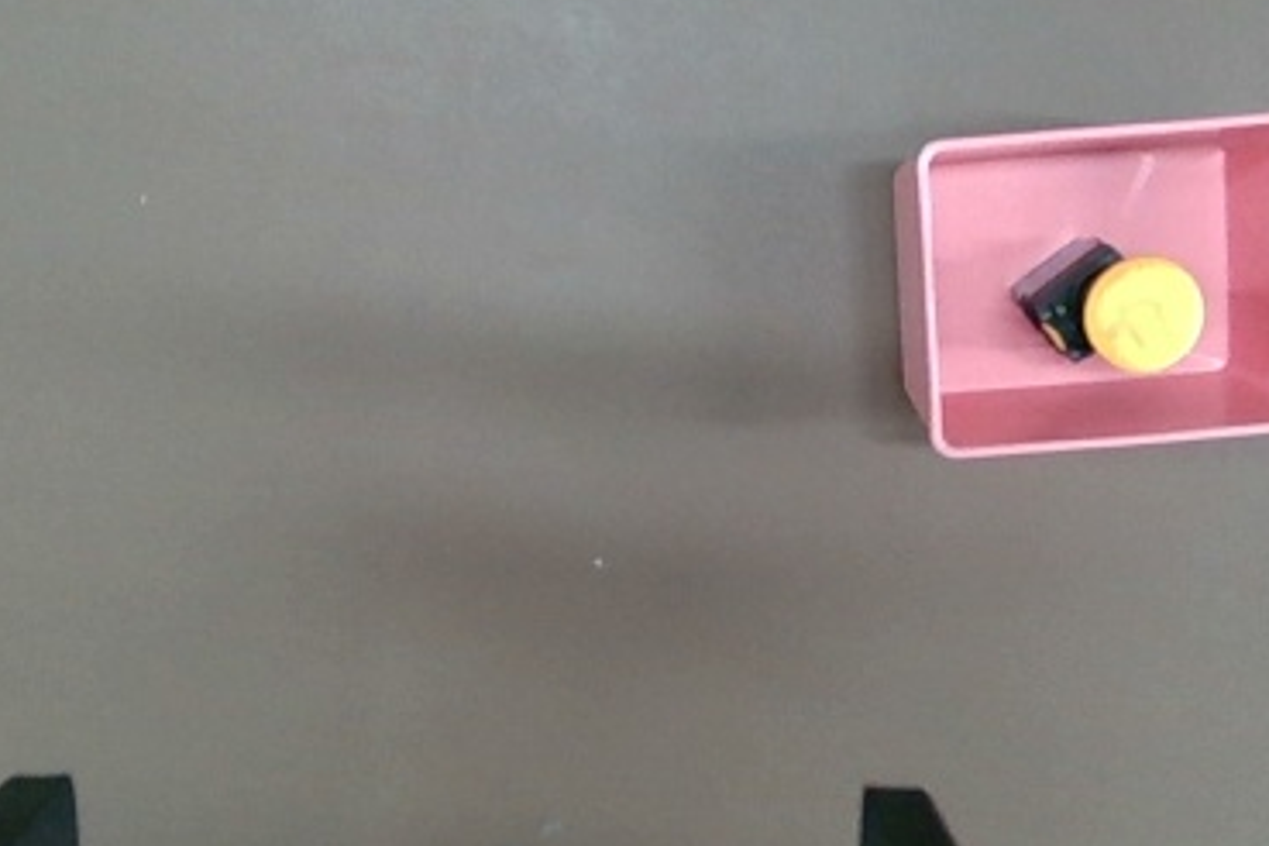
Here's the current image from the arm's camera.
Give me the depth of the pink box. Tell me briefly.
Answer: The camera is 51.2 centimeters from the pink box.
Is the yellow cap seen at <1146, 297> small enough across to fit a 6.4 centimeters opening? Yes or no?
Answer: Yes.
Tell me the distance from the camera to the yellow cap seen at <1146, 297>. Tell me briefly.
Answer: Roughly 43.9 centimeters.
